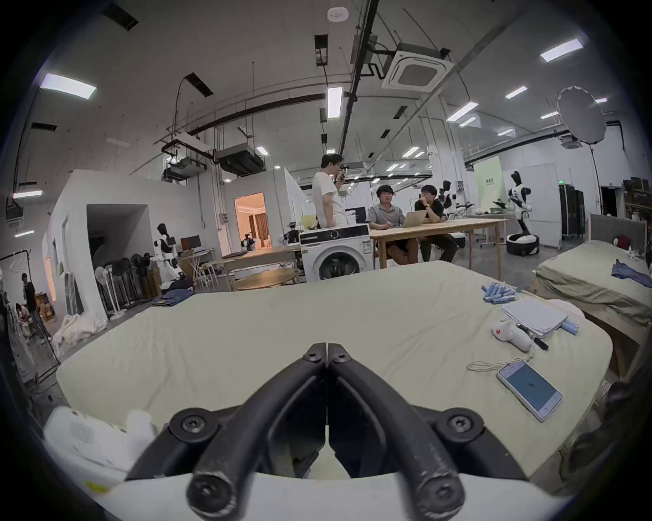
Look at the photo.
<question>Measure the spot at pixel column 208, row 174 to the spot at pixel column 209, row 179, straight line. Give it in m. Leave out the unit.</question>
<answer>0.22</answer>
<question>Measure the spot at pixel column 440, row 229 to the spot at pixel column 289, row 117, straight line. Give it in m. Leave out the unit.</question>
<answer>7.23</answer>
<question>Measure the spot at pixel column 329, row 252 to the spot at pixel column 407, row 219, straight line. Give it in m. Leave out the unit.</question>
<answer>0.98</answer>
